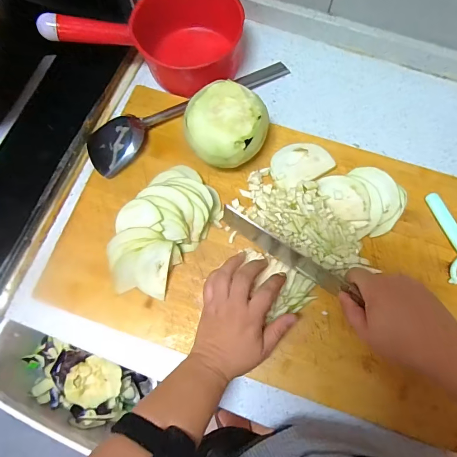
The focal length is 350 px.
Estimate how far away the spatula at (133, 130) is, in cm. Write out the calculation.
Endpoints: (97, 171), (281, 62)
True span ~ 33.7 cm
Span in pixels = sqrt((281 - 97)**2 + (171 - 62)**2) = 214 px
Distance = focal length * true span / span in pixels = 350 * 33.7 / 214 = 55.1 cm
